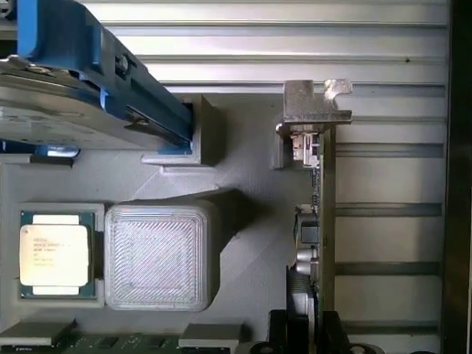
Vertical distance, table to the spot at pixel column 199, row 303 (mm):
141
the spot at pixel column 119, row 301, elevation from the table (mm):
140
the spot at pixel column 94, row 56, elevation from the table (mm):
145
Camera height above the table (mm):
229
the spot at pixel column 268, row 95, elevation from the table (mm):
0
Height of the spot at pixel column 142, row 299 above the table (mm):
140
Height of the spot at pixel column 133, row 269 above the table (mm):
141
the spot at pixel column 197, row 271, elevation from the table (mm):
141
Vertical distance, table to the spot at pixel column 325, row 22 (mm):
0
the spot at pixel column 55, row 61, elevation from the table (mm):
154
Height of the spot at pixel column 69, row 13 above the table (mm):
153
